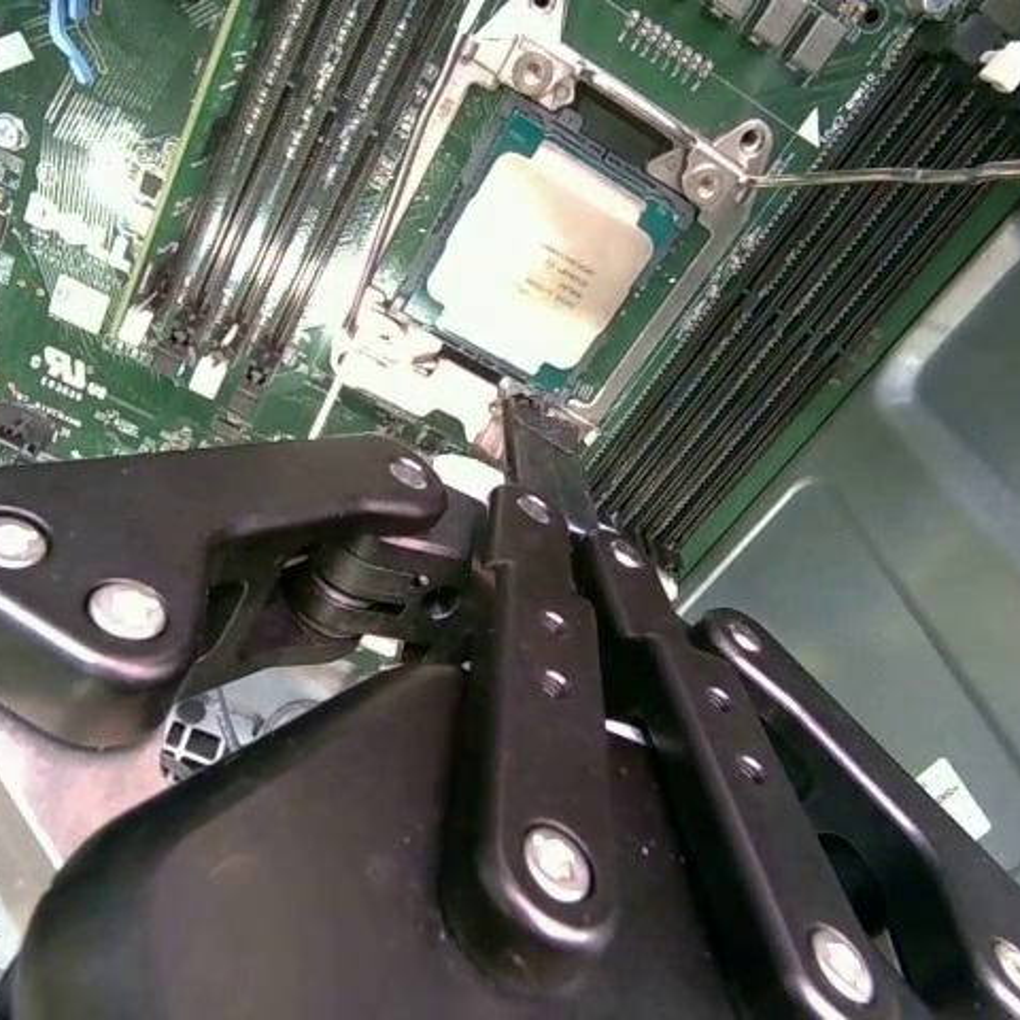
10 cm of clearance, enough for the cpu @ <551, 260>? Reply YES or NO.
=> YES
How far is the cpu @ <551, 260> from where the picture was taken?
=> 19.5 cm
